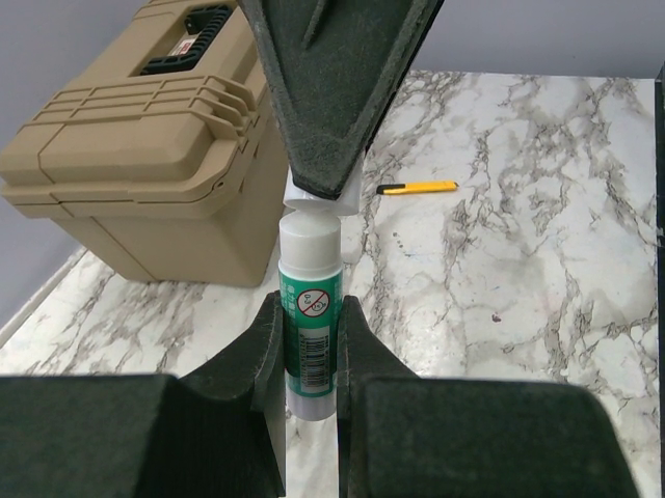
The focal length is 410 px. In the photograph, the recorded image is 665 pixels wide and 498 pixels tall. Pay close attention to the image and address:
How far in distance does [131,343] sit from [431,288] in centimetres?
35.8

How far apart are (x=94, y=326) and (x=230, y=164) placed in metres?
0.315

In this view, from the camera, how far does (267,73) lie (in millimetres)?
95

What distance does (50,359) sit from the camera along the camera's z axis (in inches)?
19.38

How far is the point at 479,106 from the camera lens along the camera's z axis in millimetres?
628

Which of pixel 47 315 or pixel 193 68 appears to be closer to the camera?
pixel 193 68

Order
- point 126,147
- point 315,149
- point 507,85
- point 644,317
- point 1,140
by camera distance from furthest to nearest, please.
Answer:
point 507,85, point 1,140, point 644,317, point 126,147, point 315,149

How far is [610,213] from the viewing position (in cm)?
46.5

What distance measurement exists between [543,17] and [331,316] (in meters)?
0.703

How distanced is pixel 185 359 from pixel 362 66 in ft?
1.422

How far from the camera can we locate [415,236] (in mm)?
499

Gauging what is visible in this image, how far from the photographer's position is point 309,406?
137 millimetres

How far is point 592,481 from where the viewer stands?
0.093 ft

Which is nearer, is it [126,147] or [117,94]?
[126,147]

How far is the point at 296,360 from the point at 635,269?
0.434 meters

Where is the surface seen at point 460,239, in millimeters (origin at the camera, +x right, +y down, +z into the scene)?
(148, -18, 484)

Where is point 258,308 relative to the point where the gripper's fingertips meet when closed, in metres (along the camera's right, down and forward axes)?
(-0.085, 0.045, 0.329)

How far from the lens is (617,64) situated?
24.82 inches

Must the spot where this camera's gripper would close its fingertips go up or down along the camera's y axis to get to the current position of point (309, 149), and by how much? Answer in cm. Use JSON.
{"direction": "up", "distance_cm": 4.3}

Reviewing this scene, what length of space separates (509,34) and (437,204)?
0.355 meters

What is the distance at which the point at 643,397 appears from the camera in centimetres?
34.6

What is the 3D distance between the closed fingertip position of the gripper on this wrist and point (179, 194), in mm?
235

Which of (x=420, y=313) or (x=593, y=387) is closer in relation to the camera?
(x=593, y=387)

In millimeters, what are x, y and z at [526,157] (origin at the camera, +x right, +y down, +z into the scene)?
(256, -130, 544)

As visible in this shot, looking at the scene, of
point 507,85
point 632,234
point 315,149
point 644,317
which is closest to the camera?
point 315,149

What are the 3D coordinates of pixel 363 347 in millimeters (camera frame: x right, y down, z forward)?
(6, 22, 95)

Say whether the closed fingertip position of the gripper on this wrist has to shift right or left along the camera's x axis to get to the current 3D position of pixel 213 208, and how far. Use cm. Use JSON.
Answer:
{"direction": "left", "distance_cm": 10.0}
